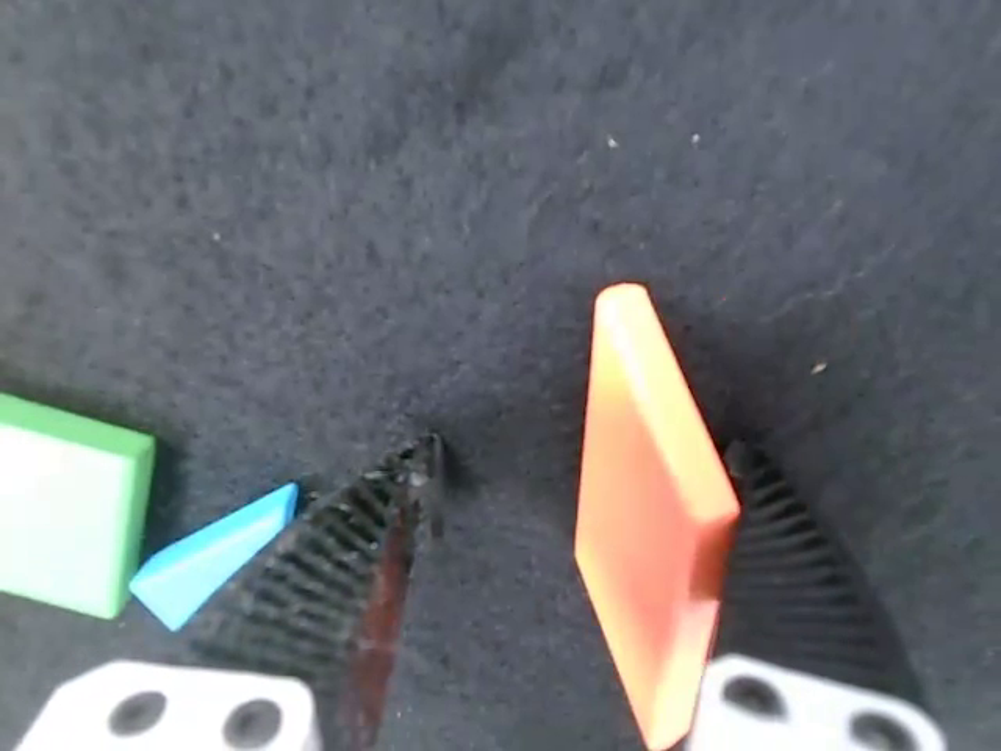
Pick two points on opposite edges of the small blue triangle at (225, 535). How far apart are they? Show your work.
True span ≈ 3.1 cm
Endpoints: (148, 609), (273, 490)
Span in the image = √((273 − 148)² + (609 − 490)²) = 173 px
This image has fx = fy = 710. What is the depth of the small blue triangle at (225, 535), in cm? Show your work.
Depth = focal length × true span ÷ span in the image = 710 × 3.1 ÷ 173 = 12.7 cm
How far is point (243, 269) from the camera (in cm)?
10.8
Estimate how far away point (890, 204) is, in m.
0.101
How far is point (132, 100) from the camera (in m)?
0.098
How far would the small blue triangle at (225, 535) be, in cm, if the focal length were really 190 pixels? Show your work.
Depth = focal length × true span ÷ span in the image = 190 × 3.1 ÷ 173 = 3.4 cm
